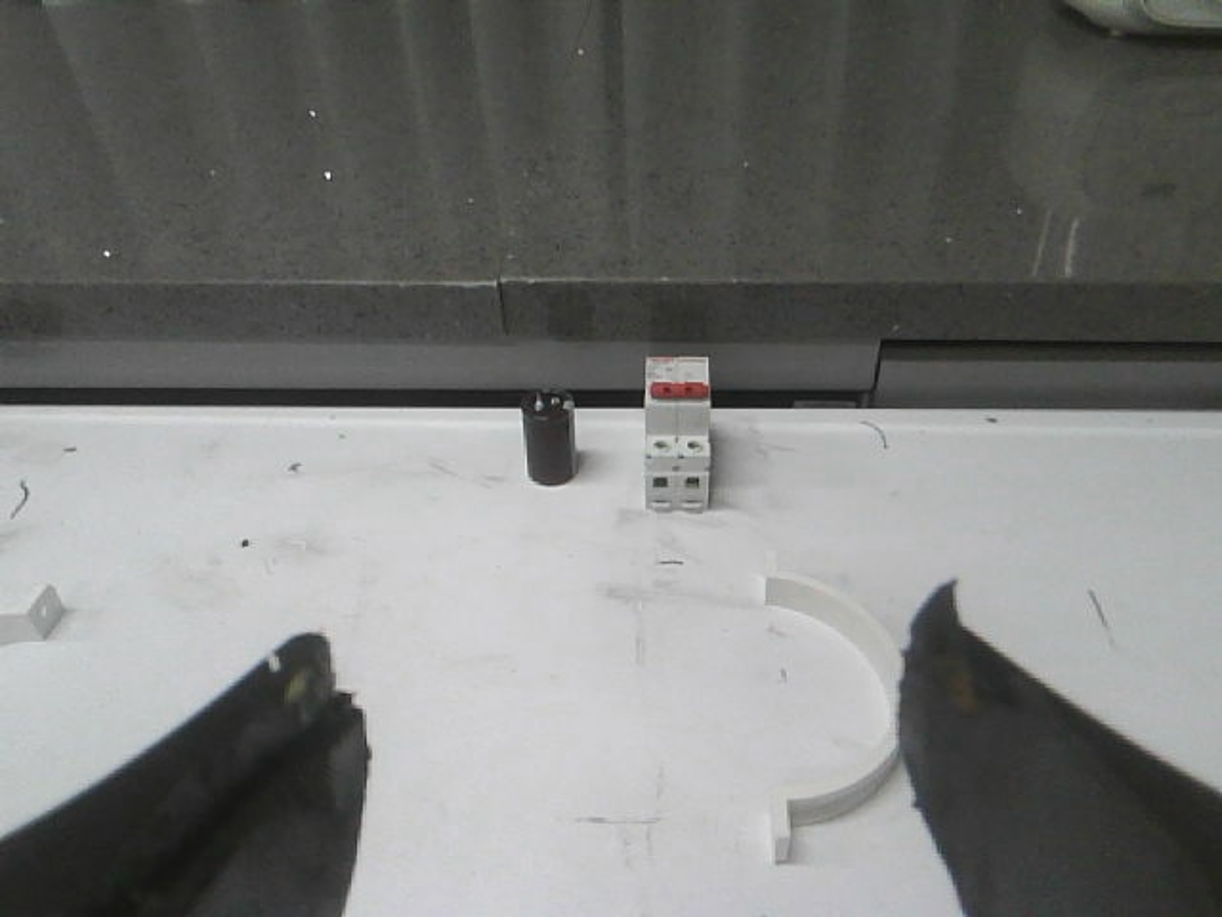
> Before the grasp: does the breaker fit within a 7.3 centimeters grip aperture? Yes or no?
yes
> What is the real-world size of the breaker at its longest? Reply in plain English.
Approximately 8.3 centimeters.
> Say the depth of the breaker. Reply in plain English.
Looks like 50.3 centimeters.
